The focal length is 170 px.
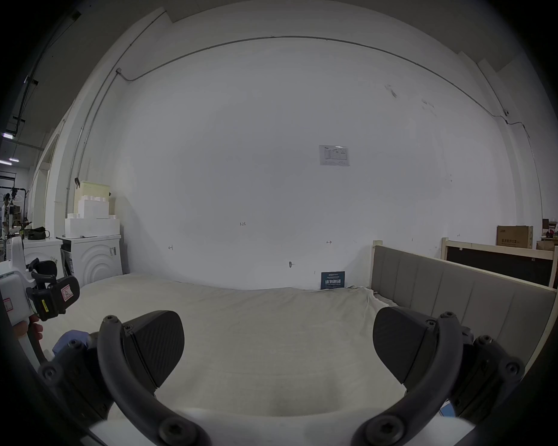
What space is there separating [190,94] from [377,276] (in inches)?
88.53

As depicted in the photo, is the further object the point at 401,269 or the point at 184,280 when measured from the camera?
the point at 184,280

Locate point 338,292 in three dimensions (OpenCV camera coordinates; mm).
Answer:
(386, 456, 1011)

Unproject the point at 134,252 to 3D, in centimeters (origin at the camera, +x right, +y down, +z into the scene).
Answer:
(-141.3, 28.2, 125.7)

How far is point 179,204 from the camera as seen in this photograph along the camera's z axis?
4.025ft

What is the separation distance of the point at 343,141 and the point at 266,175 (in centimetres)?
64.5

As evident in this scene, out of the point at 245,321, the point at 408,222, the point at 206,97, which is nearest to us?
the point at 245,321

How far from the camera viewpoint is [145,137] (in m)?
1.271

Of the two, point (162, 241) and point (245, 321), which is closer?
point (245, 321)

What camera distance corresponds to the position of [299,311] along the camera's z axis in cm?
79.4

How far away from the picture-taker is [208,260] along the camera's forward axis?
1.202 metres

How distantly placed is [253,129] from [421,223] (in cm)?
157.2

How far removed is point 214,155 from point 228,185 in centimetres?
29.2

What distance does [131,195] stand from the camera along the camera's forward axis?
1.270 m

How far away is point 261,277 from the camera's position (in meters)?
1.176

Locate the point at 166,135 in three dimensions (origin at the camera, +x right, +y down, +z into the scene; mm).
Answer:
(-1059, -831, 1251)

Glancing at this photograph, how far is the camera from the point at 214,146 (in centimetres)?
121.5

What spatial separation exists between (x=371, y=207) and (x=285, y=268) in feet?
2.526

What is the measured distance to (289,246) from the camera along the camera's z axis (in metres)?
1.171

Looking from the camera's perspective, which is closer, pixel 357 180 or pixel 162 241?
pixel 357 180

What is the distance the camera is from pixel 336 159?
1.157 metres

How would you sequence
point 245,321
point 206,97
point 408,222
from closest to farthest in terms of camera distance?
point 245,321 < point 408,222 < point 206,97

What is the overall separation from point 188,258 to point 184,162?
31.00 inches
